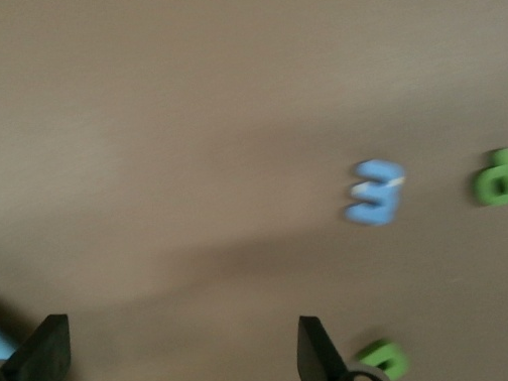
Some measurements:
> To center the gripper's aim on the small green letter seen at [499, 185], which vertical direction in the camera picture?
up
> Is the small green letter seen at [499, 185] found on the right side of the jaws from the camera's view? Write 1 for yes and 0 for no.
1
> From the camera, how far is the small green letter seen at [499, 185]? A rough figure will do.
approximately 238 millimeters
